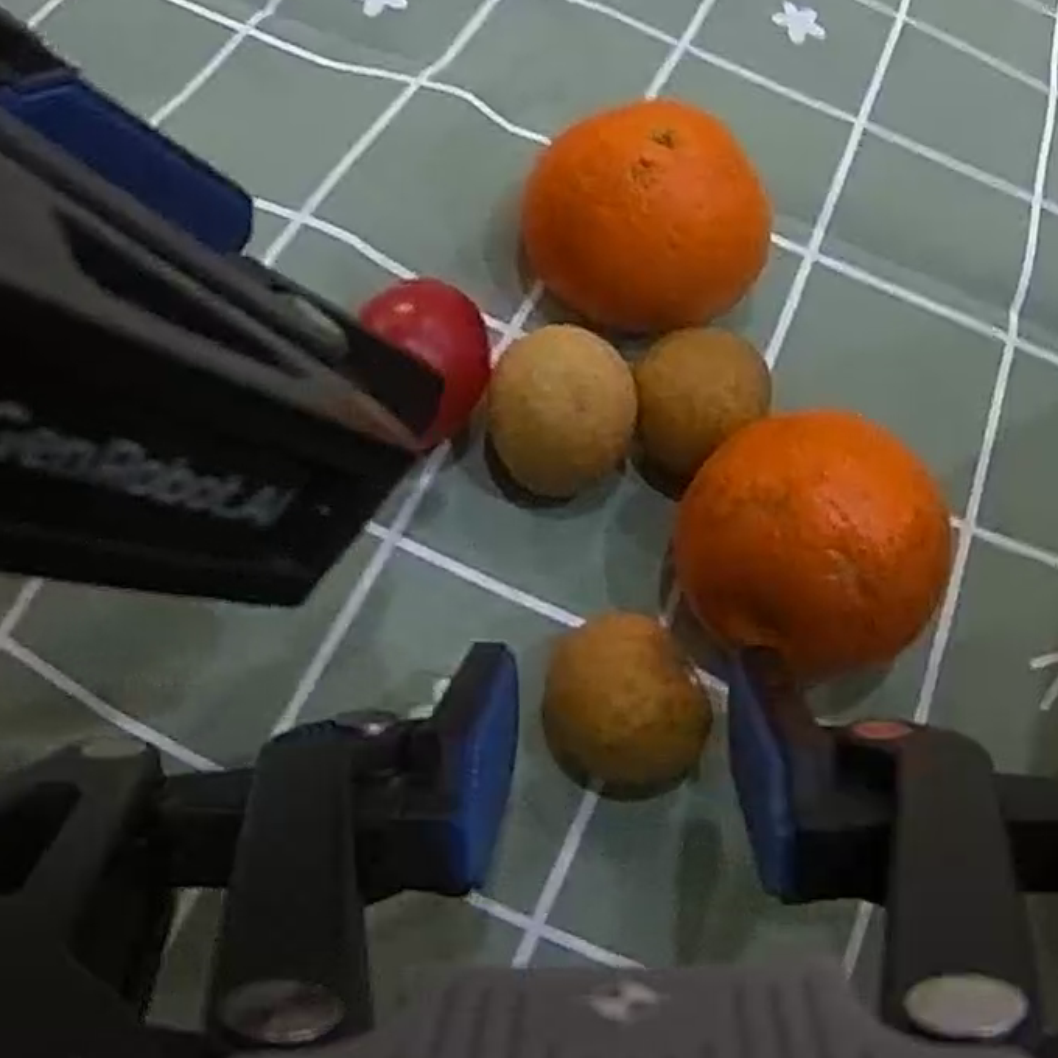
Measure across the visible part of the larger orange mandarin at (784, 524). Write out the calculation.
Actual size ≈ 4.2 cm
Opposite edges: (694, 479), (937, 601)
Apparent size = √((937 − 694)² + (601 − 479)²) = 272 px
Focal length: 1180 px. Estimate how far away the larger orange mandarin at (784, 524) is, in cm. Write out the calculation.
Distance from the camera = focal length × actual size / apparent size = 1180 × 4.2 / 272 = 18.2 cm
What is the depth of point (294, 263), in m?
0.218
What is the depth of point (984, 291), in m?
0.252
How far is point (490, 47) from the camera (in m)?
0.267
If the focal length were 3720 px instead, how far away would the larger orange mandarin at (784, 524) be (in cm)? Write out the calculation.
Distance from the camera = focal length × actual size / apparent size = 3720 × 4.2 / 272 = 57.4 cm
